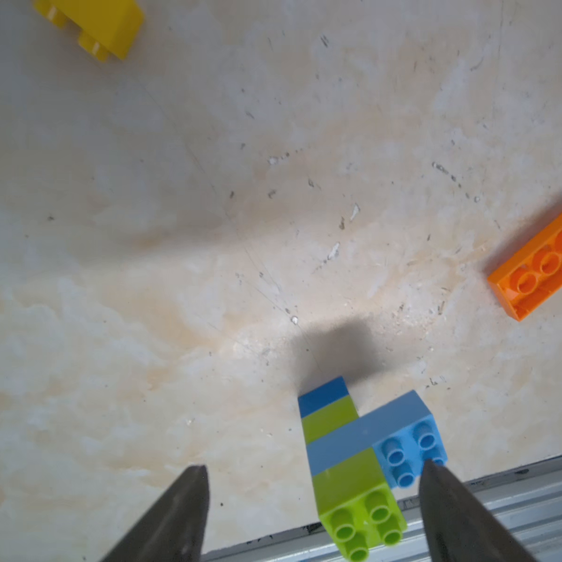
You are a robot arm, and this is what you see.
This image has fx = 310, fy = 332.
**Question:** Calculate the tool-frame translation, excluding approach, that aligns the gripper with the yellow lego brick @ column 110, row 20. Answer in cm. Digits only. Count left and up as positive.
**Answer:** (7.1, 12.1)

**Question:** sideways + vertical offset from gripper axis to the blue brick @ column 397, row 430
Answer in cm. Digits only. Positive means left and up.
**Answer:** (-4.3, -3.2)

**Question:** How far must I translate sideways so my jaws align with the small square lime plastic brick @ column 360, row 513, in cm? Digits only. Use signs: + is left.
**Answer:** -2.2

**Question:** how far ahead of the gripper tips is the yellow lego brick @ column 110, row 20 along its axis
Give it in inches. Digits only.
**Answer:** 3.3

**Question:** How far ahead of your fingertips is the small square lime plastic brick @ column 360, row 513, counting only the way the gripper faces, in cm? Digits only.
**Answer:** 1.8

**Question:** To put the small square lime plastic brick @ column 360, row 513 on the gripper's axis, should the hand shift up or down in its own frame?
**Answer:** down

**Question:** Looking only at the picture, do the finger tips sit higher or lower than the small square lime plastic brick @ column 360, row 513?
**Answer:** higher

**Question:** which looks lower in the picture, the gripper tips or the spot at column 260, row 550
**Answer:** the spot at column 260, row 550

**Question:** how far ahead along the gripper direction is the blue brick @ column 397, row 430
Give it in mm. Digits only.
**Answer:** 45

